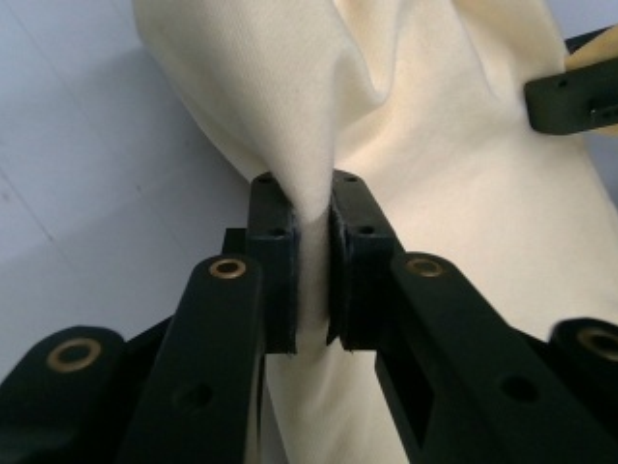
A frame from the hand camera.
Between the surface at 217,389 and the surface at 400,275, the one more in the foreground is the surface at 217,389.
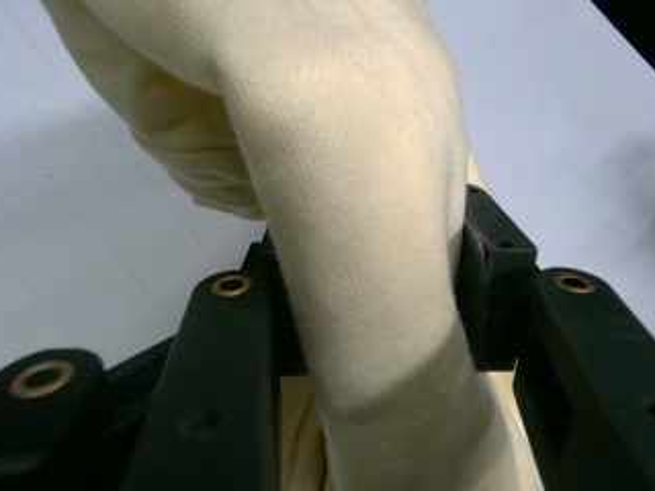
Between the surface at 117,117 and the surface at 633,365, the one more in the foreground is the surface at 633,365.
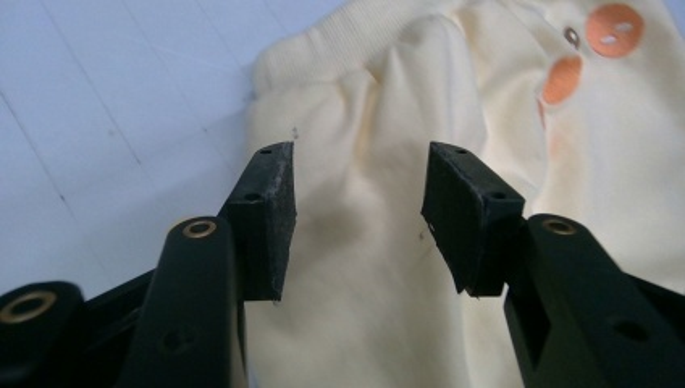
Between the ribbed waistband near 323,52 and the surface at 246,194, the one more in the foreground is the surface at 246,194.
